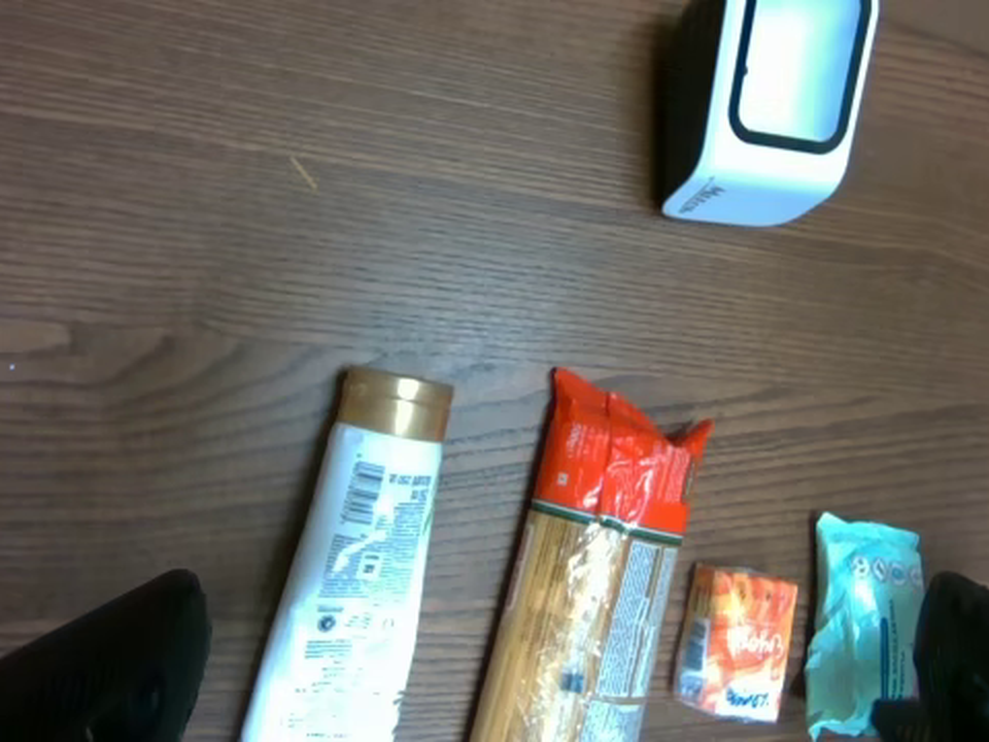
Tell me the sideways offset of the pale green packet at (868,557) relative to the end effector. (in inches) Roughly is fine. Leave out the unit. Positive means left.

-8

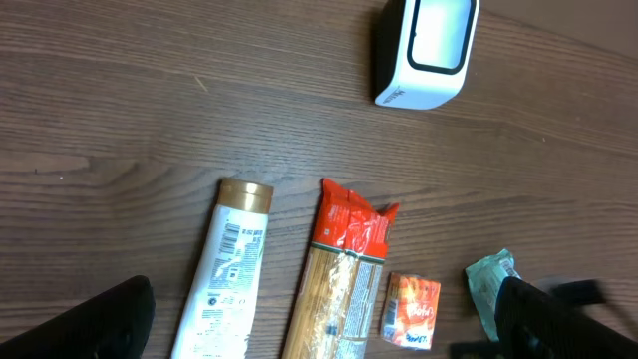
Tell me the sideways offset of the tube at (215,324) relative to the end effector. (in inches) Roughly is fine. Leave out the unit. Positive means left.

4

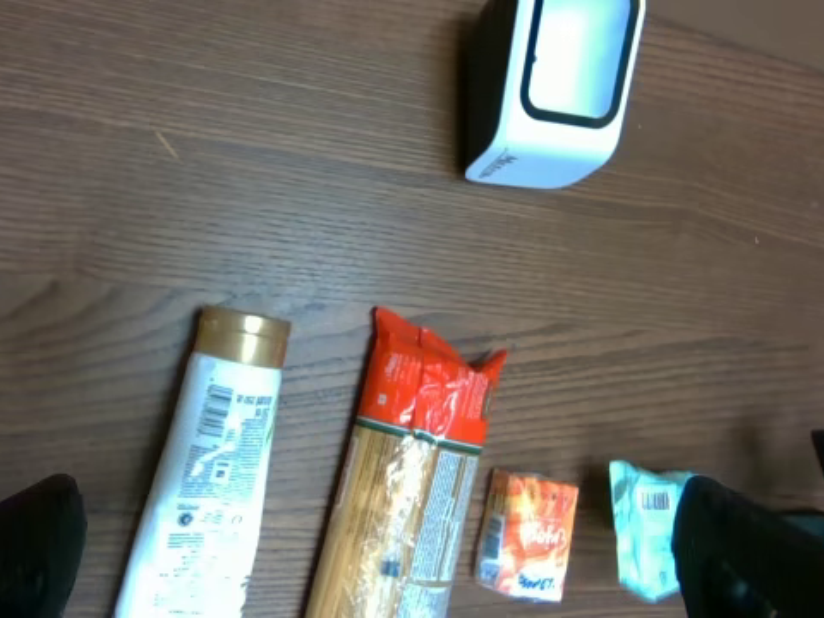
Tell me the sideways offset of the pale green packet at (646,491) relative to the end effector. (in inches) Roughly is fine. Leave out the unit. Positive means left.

-7

